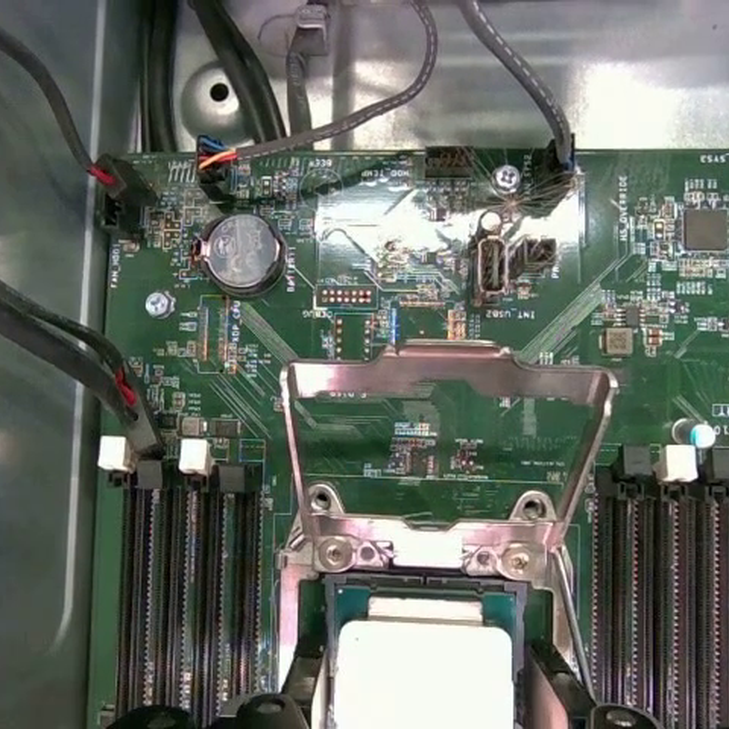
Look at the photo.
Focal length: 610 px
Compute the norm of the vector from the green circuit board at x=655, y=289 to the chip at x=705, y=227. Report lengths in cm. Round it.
About 2 cm apart.
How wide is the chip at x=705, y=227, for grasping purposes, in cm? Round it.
1 cm, roughly.
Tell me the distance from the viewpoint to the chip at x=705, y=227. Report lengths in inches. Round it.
I'd say 6 in.
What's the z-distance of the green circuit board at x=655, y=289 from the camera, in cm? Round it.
16 cm or so.
